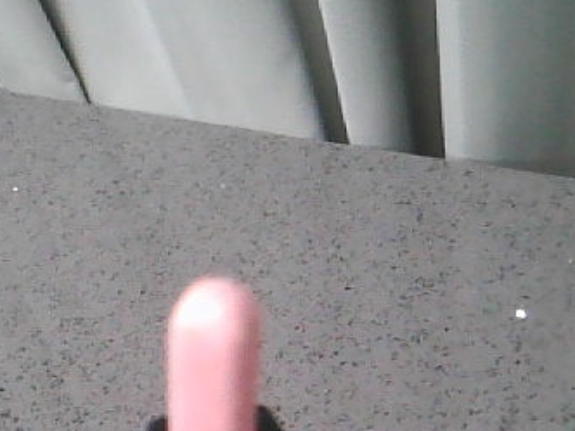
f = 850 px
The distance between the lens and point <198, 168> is 0.54 m.
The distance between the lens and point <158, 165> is 0.56 m.
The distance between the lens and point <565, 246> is 0.44 m.
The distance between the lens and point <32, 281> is 0.49 m.
